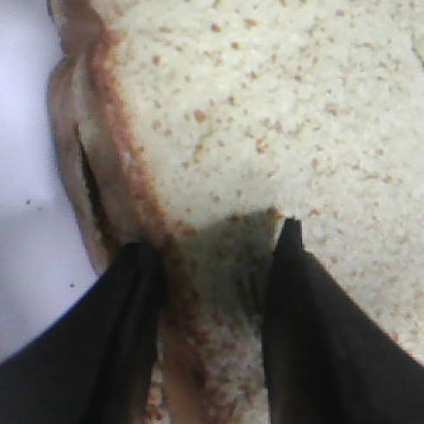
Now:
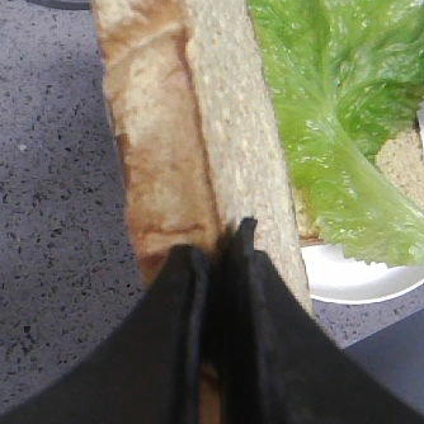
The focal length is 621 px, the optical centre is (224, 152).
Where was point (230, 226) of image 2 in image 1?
moved
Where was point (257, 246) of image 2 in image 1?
moved
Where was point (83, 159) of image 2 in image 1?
out of view
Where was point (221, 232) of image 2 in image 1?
moved
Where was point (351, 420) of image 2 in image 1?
on the gripper
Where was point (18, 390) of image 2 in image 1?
out of view
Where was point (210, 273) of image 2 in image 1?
on the gripper
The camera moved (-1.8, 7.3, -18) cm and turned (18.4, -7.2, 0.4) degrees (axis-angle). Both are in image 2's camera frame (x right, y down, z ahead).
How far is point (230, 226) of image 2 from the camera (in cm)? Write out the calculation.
Match in image 1: it moved, so can't triangulate
Depth by eye ≈ 12.3 cm
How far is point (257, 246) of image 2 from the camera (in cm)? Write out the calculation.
Match in image 1: it moved, so can't triangulate
Depth by eye ≈ 14.3 cm
